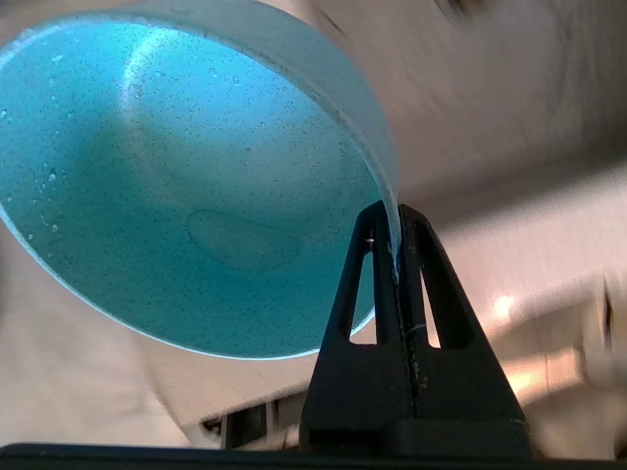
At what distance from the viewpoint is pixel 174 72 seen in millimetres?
138

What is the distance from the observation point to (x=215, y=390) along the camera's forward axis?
432mm

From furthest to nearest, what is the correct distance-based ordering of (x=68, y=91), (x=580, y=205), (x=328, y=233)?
(x=580, y=205)
(x=328, y=233)
(x=68, y=91)

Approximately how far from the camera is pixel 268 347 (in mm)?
154

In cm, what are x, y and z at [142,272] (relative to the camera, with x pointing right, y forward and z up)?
(-6.2, 16.0, -1.4)

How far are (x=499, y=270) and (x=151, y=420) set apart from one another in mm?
379

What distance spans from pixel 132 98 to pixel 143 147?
19 mm

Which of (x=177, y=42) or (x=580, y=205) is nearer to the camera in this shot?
(x=177, y=42)

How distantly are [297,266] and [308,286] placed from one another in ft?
0.037

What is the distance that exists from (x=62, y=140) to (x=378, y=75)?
0.348 metres

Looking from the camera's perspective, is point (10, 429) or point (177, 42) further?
point (10, 429)

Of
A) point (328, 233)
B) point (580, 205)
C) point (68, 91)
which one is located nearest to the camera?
point (68, 91)

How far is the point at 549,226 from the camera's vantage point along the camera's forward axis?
398 mm

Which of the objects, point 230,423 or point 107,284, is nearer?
point 107,284

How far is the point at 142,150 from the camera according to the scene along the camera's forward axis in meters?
0.156

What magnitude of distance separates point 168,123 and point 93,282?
60mm

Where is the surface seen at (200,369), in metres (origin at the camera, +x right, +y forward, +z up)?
(-0.110, 0.429, -0.133)

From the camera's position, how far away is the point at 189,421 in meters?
0.441

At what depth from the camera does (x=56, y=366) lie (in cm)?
42.0

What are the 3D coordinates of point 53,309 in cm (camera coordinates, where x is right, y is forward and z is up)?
(-23.9, 41.1, -6.9)

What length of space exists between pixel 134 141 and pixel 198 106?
0.026 m

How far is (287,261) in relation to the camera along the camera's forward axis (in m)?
0.176

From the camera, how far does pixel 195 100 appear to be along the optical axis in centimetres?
14.7
